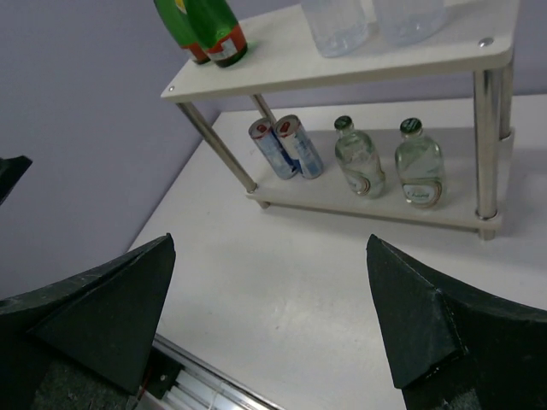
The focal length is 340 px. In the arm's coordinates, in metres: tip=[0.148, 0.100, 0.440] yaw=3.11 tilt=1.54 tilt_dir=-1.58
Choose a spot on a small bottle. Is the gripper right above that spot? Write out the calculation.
Small bottle: at (357, 158)
Spot straight below the gripper: (417, 392)
Gap right in the picture ~ 0.004 m
Gap up in the picture ~ 0.299 m
Picture right, in the arm's axes = (cos(yaw), sin(yaw)) = (cos(3.11), sin(3.11)) = (-1.000, 0.032)
Picture up, in the arm's axes = (-sin(yaw), cos(yaw)) = (-0.032, -1.000)
Move = gap right * picture right + gap up * picture up = 0.004 * (-1.000, 0.032) + 0.299 * (-0.032, -1.000) = (-0.014, -0.299) m
New position = tip + move = (0.148, 0.100) + (-0.014, -0.299) = (0.134, -0.199) m
Distance to move = sqrt((-0.014)**2 + (-0.299)**2) = 0.299 m
Lined up (within 0.02 m)? 0.299 >= 0.02, so no
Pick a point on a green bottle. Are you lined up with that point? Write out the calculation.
Green bottle: at (214, 21)
Spot straight below the gripper: (417, 392)
Gap right in the picture ~ -0.117 m
Gap up in the picture ~ 0.403 m
Picture right, in the arm's axes = (cos(yaw), sin(yaw)) = (cos(3.11), sin(3.11)) = (-1.000, 0.032)
Picture up, in the arm's axes = (-sin(yaw), cos(yaw)) = (-0.032, -1.000)
Move = gap right * picture right + gap up * picture up = -0.117 * (-1.000, 0.032) + 0.403 * (-0.032, -1.000) = (0.104, -0.407) m
New position = tip + move = (0.148, 0.100) + (0.104, -0.407) = (0.252, -0.307) m
Distance to move = sqrt(0.104**2 + (-0.407)**2) = 0.420 m
Lined up (within 0.02 m)? 0.420 >= 0.02, so no
